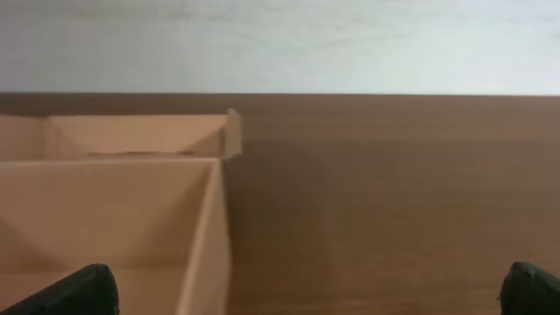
Looking at the surface at (20, 185) and the surface at (403, 21), the camera sits closer to the surface at (20, 185).
In the depth comparison of the surface at (498, 297) and the surface at (477, 173), the closer one is the surface at (498, 297).
The surface at (210, 208) is at a depth of 0.235 metres.
Looking through the camera, the surface at (35, 252) is about 0.320 metres away.
The surface at (498, 297) lies at a distance from the surface at (20, 185) of about 0.357 metres.
The real-world distance between the surface at (403, 21) and the surface at (477, 173) is approximately 0.257 metres.
distance from the surface at (210, 208) to the surface at (219, 117) is roughly 0.186 metres
